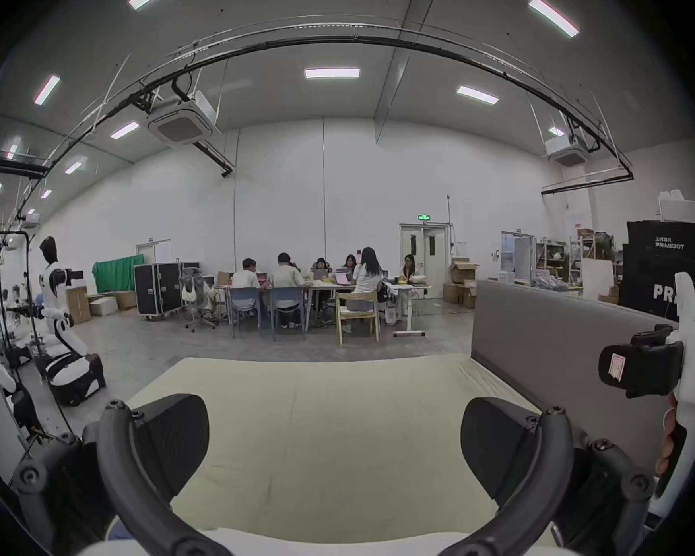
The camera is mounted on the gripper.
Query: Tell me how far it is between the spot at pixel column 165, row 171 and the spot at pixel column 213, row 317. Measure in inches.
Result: 223.3 inches
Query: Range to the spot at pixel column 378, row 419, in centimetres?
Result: 79.6 centimetres
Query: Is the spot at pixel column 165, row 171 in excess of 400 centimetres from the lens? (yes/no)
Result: yes
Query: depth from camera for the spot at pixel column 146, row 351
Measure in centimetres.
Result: 228.3 centimetres
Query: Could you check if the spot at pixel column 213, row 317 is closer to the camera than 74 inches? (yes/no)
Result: no
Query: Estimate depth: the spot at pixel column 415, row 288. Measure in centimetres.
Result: 313.3 centimetres
